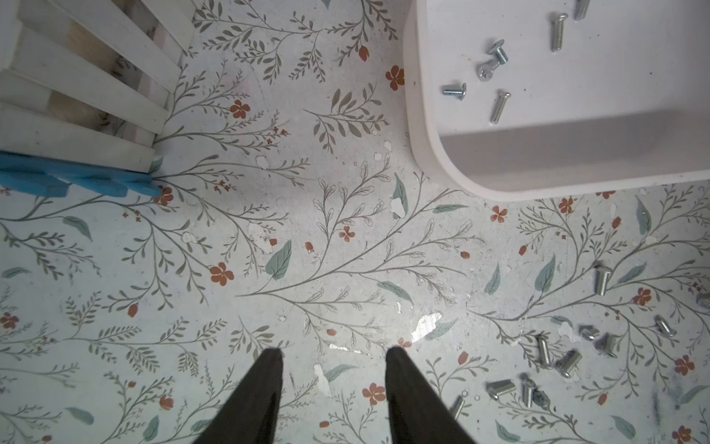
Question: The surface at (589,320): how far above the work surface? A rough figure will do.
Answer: Approx. 0 inches.

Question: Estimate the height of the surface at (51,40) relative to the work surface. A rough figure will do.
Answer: Approx. 4 inches.

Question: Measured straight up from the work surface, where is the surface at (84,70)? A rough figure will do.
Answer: Approx. 3 inches.

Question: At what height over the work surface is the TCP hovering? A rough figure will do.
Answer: Approx. 5 inches.

